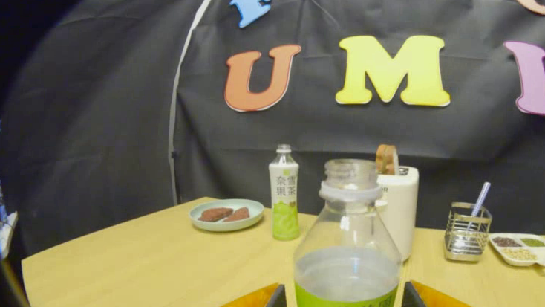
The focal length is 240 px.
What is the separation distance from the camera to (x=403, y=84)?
0.581 meters

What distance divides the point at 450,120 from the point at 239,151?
0.688m

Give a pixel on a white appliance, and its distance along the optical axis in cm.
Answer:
(400, 212), 32.8 cm

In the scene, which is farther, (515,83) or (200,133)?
(200,133)

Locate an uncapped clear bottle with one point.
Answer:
(347, 278)

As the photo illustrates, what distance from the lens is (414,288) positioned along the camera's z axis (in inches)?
4.06

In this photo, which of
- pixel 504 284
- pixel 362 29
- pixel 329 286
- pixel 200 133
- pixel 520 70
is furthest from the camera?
pixel 200 133

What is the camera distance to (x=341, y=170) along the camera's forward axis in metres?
0.123

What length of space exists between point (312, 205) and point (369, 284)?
63.4cm

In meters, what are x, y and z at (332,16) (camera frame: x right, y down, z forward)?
(0.154, -0.576, 0.709)

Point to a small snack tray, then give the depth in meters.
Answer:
(525, 249), 0.235 meters

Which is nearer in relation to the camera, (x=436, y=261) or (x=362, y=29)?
(x=436, y=261)

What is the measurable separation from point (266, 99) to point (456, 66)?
2.008 ft

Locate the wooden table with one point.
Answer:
(148, 270)

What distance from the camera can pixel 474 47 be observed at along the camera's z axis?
0.450 metres

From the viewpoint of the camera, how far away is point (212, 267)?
37.9 cm

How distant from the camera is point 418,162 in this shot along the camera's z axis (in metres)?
0.548

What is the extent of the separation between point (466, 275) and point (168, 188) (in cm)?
114.3

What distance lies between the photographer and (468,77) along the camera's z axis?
1.536 ft

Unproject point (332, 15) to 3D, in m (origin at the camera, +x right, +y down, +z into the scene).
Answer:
(0.154, -0.580, 0.708)

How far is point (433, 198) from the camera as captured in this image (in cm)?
52.1

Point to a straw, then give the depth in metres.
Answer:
[482, 198], 0.327 metres
